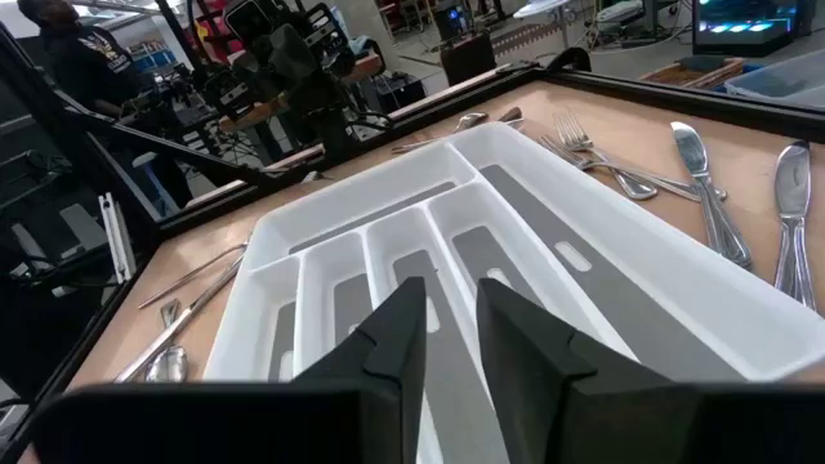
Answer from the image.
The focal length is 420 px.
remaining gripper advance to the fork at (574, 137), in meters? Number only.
0.391
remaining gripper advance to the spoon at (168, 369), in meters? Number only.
0.201
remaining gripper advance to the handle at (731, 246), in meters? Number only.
0.155
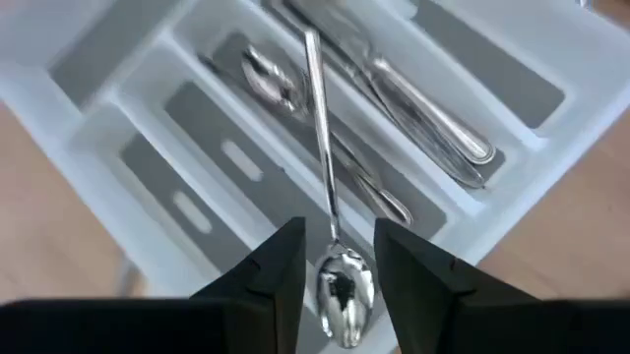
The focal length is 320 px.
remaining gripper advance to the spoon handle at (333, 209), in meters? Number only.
0.119
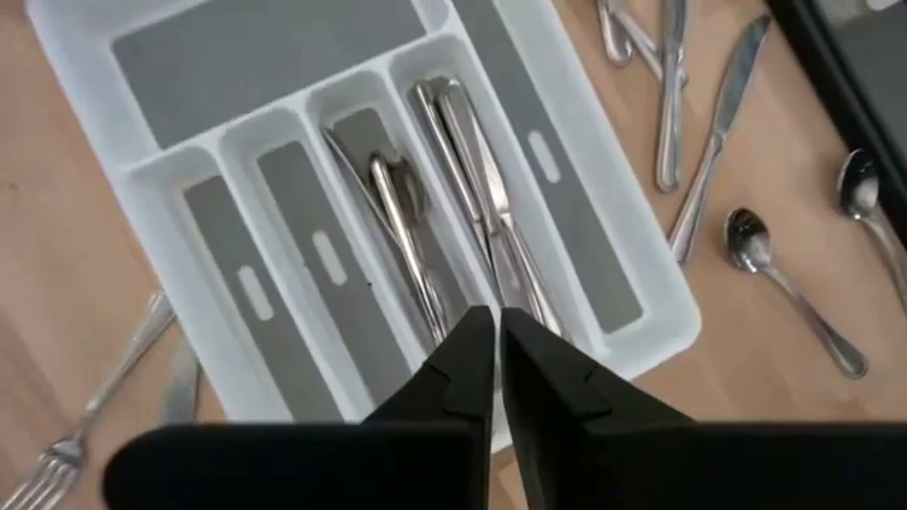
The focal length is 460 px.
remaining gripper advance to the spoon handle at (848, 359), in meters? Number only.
0.225
